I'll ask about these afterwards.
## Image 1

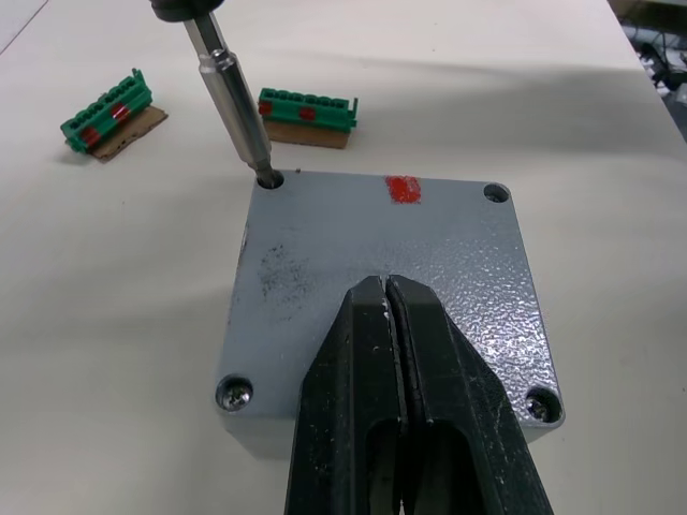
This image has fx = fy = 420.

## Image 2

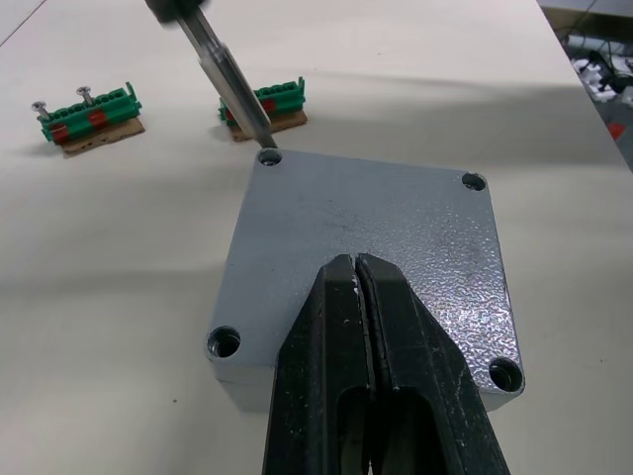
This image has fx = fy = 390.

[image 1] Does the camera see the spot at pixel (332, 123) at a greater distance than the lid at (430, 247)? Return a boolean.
true
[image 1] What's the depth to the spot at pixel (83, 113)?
7.1 inches
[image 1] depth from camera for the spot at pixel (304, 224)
4.3 inches
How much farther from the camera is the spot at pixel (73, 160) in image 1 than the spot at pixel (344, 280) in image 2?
3.9 inches
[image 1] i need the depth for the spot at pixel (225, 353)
3.5 inches
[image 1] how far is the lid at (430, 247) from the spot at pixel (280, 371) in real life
1.9 inches
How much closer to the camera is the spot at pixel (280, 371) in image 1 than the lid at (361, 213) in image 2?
1.2 inches
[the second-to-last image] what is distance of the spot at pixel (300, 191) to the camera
4.5 inches
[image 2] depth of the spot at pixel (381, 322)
2.8 inches
